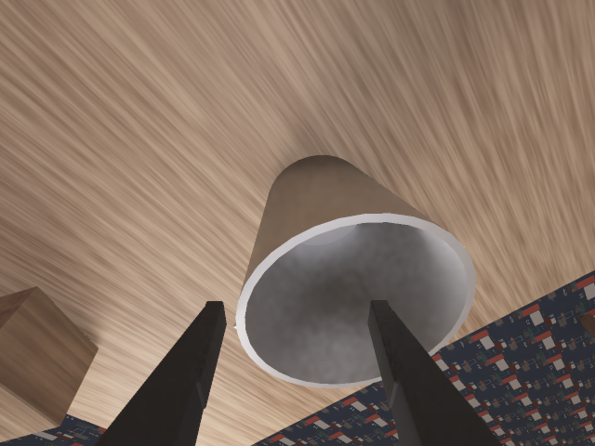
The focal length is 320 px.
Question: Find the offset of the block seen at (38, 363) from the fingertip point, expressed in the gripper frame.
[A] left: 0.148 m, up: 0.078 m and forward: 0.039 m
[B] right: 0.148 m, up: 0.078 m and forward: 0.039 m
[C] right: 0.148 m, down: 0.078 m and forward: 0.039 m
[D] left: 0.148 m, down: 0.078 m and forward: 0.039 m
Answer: [D]

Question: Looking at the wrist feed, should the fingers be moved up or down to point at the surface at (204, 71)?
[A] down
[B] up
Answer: [B]

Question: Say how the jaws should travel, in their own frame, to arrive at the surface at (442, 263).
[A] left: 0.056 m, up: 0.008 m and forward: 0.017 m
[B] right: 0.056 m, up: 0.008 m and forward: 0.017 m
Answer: [B]

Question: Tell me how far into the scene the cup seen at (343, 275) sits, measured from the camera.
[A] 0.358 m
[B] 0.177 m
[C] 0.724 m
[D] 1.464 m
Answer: [B]

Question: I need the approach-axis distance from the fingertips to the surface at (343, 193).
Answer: 0.019 m

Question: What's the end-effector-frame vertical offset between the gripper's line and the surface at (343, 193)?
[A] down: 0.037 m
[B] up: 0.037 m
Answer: [B]

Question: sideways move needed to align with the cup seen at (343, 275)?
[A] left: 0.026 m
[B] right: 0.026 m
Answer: [B]

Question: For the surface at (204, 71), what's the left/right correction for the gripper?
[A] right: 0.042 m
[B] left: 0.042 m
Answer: [B]

